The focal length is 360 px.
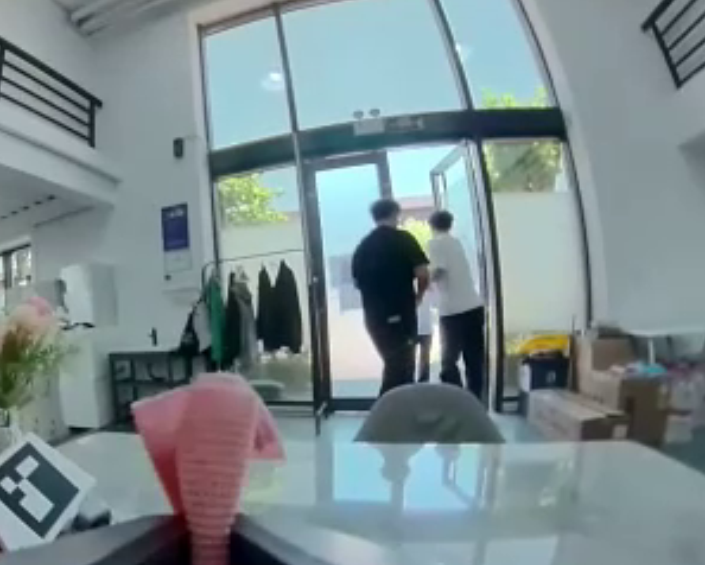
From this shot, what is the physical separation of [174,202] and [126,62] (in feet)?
5.68

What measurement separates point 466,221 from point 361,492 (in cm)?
300.9

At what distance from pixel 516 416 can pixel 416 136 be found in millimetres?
2438

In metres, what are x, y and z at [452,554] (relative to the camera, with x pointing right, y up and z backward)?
(0.131, -0.286, -0.347)

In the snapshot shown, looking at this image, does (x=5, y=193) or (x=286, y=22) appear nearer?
(x=5, y=193)

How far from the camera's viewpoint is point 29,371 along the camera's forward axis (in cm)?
33.4

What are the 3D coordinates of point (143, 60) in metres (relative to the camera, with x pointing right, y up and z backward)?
(-1.885, 2.355, -2.993)

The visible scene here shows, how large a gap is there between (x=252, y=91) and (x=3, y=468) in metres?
3.73

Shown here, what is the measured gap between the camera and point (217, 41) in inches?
128.41

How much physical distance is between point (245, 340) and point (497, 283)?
216.3cm

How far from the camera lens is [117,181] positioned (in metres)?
2.92

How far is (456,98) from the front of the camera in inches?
127.03

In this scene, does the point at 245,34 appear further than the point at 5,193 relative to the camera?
Yes

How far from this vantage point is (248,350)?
2970 mm

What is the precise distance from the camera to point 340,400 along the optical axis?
3161mm

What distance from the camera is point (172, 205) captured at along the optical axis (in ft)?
9.56

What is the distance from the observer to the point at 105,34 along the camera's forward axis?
3.00 m

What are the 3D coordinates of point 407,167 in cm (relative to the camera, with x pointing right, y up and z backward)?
(49.3, 98.8, -325.2)

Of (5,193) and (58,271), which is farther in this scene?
(58,271)

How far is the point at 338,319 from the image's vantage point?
10.511 ft

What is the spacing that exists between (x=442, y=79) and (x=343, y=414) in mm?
3089
